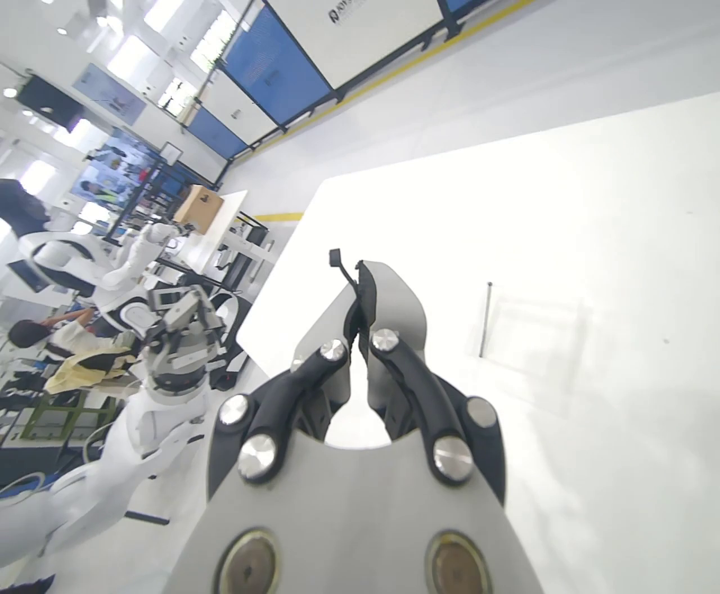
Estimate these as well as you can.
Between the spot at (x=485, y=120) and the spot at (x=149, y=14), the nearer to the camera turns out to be the spot at (x=485, y=120).
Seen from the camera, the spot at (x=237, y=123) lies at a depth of 3.84 m.
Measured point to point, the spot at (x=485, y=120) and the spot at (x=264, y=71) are 2.76 m apart.
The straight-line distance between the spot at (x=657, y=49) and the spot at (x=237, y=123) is 4.51 m.
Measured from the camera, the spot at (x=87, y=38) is 3.63 m away.
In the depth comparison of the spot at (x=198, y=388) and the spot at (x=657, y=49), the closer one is the spot at (x=198, y=388).
